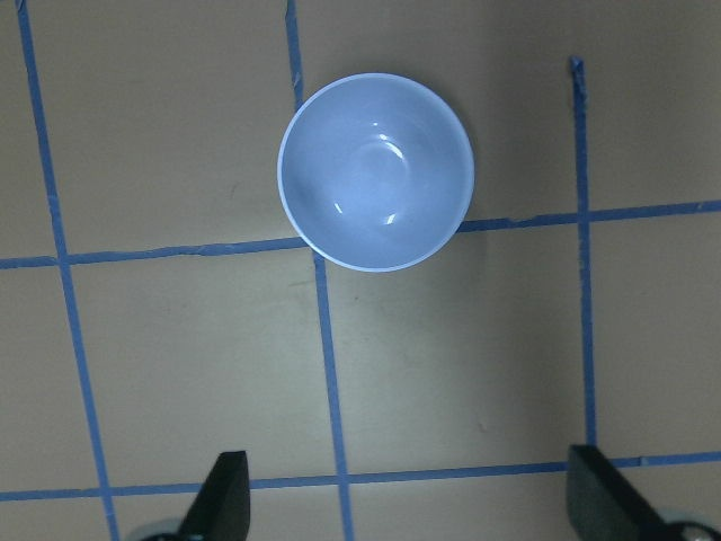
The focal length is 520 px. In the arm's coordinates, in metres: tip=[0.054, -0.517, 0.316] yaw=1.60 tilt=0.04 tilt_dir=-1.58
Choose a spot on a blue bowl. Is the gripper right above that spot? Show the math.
Blue bowl: pixel (376, 154)
Spot straight below the gripper: (392, 295)
Offset right in the image ≈ -0.012 m
Offset up in the image ≈ 0.126 m
Image right, in the arm's axes = (cos(yaw), sin(yaw)) = (cos(1.60), sin(1.60)) = (-0.029, 1.000)
Image up, in the arm's axes = (-sin(yaw), cos(yaw)) = (-1.000, -0.029)
Move = offset right × image right + offset up × image up = -0.012 × (-0.029, 1.000) + 0.126 × (-1.000, -0.029) = (-0.126, -0.016) m
Goal = tip + move = (0.054, -0.517) + (-0.126, -0.016) = (-0.072, -0.533) m
Distance to move = √((-0.126)² + (-0.016)²) = 0.127 m
Lined up (within 0.02 m)? 0.127 ≥ 0.02, so no
